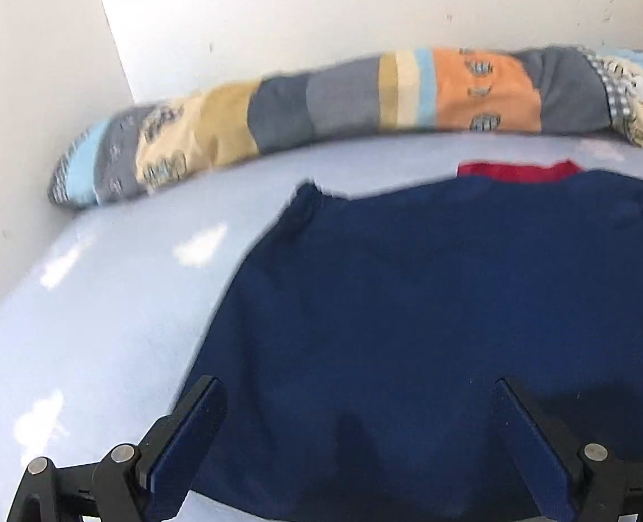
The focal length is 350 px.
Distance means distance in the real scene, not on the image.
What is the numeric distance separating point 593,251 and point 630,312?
0.190 feet

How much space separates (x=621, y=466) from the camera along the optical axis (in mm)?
45

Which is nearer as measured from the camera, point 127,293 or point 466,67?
point 127,293

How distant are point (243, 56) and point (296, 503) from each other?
45.30 inches

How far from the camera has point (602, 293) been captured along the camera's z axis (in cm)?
17.0

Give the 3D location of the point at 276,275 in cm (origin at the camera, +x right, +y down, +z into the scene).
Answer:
(-3.5, 1.2, 27.4)

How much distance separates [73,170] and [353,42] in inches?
33.30

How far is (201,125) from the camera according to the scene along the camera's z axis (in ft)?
1.945

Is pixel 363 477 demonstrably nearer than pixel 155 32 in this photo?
Yes

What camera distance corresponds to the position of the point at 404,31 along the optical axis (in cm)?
84.9

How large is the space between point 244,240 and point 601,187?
40.0 centimetres

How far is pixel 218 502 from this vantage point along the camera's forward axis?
15.4cm

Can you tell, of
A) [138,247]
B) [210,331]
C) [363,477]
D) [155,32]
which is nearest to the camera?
[363,477]

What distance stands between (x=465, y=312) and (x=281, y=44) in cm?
103.6

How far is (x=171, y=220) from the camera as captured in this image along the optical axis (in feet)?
1.687

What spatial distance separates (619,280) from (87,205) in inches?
41.06

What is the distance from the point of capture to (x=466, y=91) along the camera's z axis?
461 mm

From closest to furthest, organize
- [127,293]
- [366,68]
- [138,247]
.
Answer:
[127,293], [138,247], [366,68]

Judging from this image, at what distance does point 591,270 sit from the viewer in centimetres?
18.5

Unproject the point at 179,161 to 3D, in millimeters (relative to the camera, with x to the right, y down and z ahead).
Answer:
(-280, -196, 620)

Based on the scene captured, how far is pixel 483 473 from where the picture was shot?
131mm

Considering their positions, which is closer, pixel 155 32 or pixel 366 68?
pixel 366 68

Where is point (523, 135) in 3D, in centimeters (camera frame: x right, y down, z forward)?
(32.2, -21.3, 47.1)
